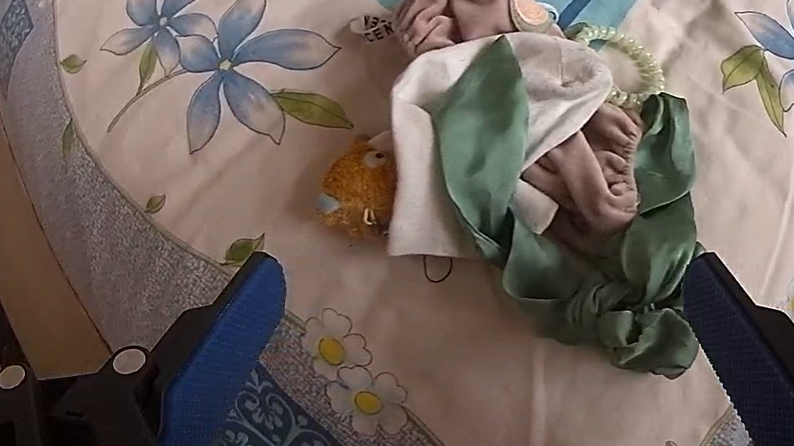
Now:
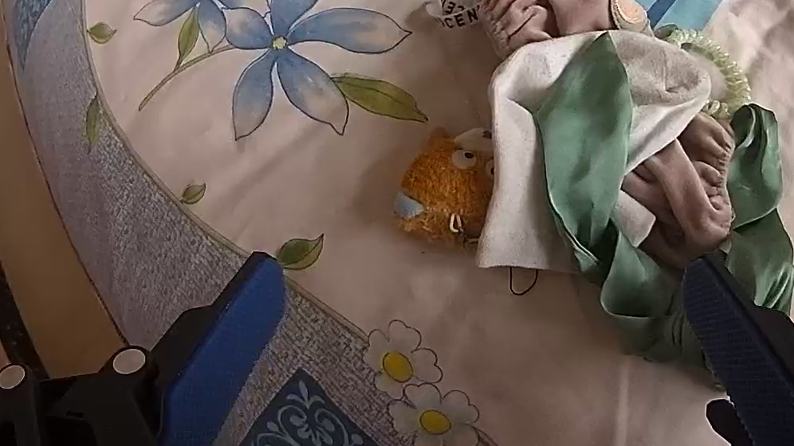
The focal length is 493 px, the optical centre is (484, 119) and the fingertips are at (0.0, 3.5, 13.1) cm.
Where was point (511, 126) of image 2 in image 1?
[409, 127]
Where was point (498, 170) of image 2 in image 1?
[399, 168]
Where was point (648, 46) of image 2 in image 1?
[545, 45]
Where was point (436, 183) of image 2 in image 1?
[350, 181]
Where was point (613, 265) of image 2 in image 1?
[512, 251]
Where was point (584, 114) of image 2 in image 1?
[479, 112]
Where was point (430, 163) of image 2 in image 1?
[345, 164]
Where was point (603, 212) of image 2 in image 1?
[501, 201]
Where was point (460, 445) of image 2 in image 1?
[392, 424]
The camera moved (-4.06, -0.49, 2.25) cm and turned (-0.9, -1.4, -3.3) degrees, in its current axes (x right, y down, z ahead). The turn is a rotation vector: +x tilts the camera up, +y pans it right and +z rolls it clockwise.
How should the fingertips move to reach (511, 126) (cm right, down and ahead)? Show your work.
Same point in image 1: (409, 127)
Lens distortion: small
With the camera's turn undone = (409, 127) rotated by (0.9, 1.4, 3.3) degrees = (421, 115)
Disparity in x = 421 − 511 = -90 px
Pixels from centre = 421 − 484 = -63 px
Depth = (focal length × move right − pixels from centre × move ahead) ÷ disparity = (493 × (-4.06) − (-63) × 2.25) ÷ (-90) = (-2001.58 − (-141.75)) ÷ (-90) = -1859.83 ÷ (-90) = 20.7 cm
Right of the camera = (x − centre x) × depth ÷ focal length = (511 − 484) × 20.7 ÷ 493 = 1.1 cm
Down from the camera = (y − centre y) × depth ÷ focal length = (126 − 119) × 20.7 ÷ 493 = 0.3 cm
Offset = (right, down, depth) − fingertips = (1.1, 0.3, 20.7) − (0.0, 3.5, 13.1) = (1.1, -3.2, 7.6) cm
Between the fingers? no
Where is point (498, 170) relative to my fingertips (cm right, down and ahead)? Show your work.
Same point in image 1: (399, 168)
Lens distortion: small
With the camera's turn undone = (399, 168) rotated by (0.9, 1.4, 3.3) degrees = (409, 155)
Disparity in x = 409 − 498 = -89 px
Pixels from centre = 409 − 484 = -75 px
Depth = (focal length × move right − pixels from centre × move ahead) ÷ disparity = (493 × (-4.06) − (-75) × 2.25) ÷ (-89) = (-2001.58 − (-168.75)) ÷ (-89) = -1832.83 ÷ (-89) = 20.6 cm
Right of the camera = (x − centre x) × depth ÷ focal length = (498 − 484) × 20.6 ÷ 493 = 0.6 cm
Down from the camera = (y − centre y) × depth ÷ focal length = (170 − 119) × 20.6 ÷ 493 = 2.1 cm
Offset = (right, down, depth) − fingertips = (0.6, 2.1, 20.6) − (0.0, 3.5, 13.1) = (0.6, -1.4, 7.5) cm
Between the fingers? no
